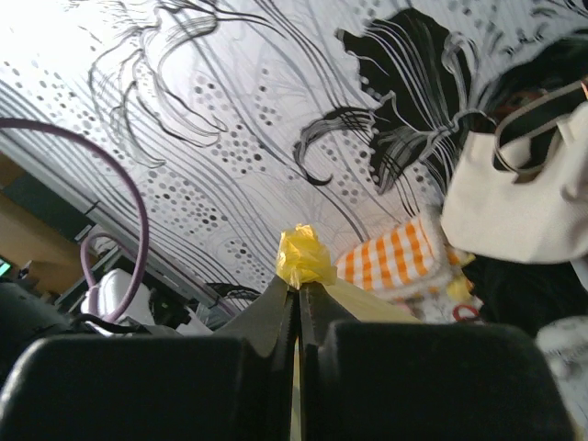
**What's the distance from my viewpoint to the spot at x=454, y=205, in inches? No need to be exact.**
26 inches

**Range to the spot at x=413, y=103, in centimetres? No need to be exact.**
63 centimetres

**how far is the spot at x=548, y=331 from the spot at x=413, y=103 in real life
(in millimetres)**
415 millimetres

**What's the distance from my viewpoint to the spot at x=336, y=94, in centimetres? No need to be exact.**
63 centimetres

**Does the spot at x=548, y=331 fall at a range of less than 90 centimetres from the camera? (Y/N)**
Y

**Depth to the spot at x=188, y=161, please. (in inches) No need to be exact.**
29 inches

